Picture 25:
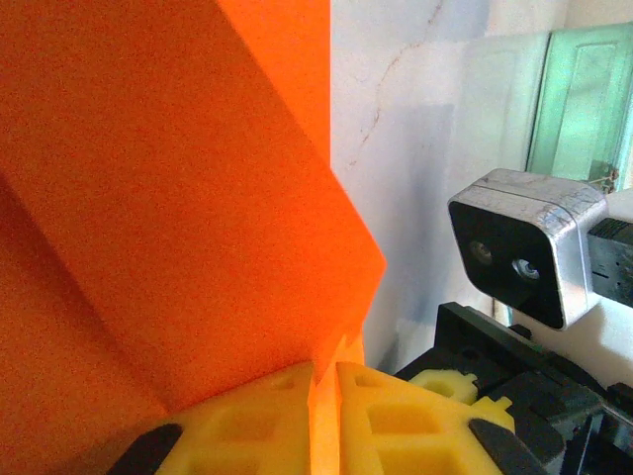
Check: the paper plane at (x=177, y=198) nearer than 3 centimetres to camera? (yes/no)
no

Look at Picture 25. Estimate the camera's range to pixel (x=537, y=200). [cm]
11.8

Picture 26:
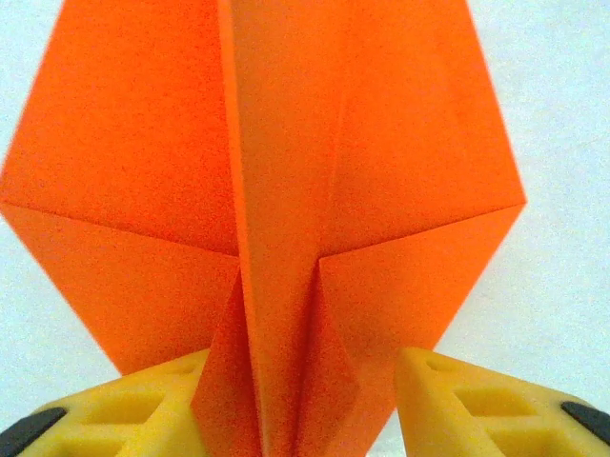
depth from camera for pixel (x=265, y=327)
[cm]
8.0

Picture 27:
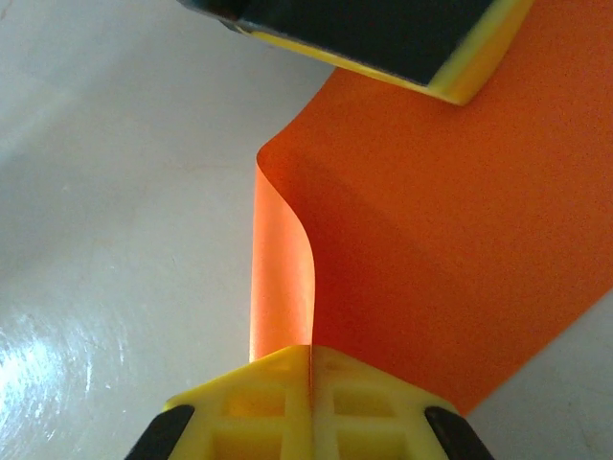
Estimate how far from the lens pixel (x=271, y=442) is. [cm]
5.9

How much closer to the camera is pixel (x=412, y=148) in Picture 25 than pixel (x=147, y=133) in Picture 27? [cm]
2.4

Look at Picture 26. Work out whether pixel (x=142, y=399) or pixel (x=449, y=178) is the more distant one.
pixel (x=449, y=178)

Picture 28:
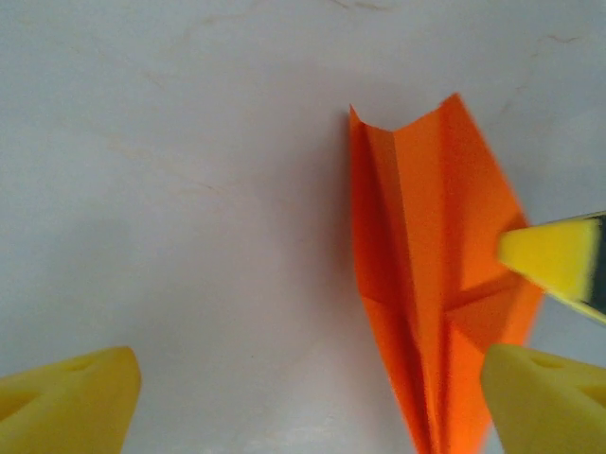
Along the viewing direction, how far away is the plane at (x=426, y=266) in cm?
16.4

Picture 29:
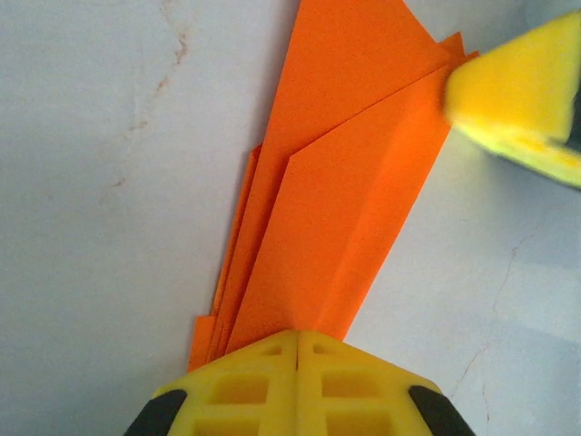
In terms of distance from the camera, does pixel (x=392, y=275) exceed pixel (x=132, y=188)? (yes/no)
yes

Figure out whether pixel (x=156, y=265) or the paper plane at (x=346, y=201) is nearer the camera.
pixel (x=156, y=265)

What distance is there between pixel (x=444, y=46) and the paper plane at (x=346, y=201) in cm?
7.0

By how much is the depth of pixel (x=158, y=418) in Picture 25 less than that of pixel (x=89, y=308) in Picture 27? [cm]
10.8

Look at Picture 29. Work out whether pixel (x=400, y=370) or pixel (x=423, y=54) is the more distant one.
pixel (x=423, y=54)

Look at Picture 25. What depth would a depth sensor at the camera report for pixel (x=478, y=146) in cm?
23.2

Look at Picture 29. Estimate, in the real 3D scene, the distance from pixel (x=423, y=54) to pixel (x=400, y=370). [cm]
9.9

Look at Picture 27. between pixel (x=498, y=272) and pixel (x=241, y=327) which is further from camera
pixel (x=241, y=327)

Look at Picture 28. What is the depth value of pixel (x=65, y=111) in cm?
13.5

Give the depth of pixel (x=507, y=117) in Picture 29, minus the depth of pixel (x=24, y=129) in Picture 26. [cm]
2.1

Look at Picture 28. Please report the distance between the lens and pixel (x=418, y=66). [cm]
22.8

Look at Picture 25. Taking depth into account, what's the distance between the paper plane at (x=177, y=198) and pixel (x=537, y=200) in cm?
10.6

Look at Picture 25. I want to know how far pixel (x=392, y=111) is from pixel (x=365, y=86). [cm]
2.0

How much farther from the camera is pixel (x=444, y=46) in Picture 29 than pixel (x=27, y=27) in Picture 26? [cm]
2.6

